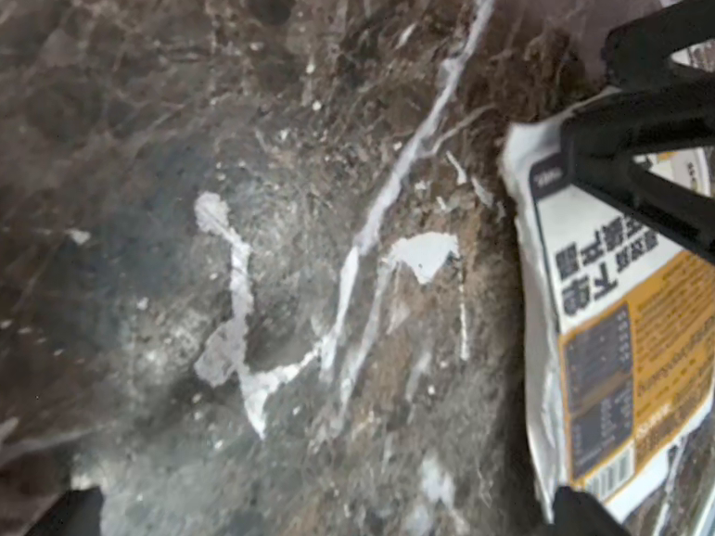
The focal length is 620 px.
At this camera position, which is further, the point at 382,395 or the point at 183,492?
the point at 382,395

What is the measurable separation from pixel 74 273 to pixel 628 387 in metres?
0.157

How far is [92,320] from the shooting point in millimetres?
102

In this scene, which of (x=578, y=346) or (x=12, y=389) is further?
(x=578, y=346)

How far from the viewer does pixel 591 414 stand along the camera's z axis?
0.185 meters

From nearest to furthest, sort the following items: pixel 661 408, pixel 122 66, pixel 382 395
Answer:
pixel 122 66, pixel 382 395, pixel 661 408

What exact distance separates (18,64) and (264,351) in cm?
6.5

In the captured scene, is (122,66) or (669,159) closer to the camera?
(122,66)

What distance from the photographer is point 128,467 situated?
11.2cm

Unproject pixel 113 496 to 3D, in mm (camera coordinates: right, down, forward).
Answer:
(-42, 36, 111)

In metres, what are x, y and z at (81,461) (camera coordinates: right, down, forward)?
(-0.046, 0.029, 0.106)

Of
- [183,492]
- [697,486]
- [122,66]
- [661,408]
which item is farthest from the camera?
[697,486]

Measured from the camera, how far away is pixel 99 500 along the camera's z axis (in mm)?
101

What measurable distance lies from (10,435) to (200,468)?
3.4cm

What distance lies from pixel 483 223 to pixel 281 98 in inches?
2.47

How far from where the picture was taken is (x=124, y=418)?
0.109 metres

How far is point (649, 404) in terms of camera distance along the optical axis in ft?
0.657

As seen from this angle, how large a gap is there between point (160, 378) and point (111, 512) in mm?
22

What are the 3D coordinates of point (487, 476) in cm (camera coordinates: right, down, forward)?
(3.3, 4.9, 17.3)

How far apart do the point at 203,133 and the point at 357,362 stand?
58mm

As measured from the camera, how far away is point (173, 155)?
0.104 meters

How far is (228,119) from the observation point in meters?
0.108

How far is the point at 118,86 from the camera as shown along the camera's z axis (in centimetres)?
9.6
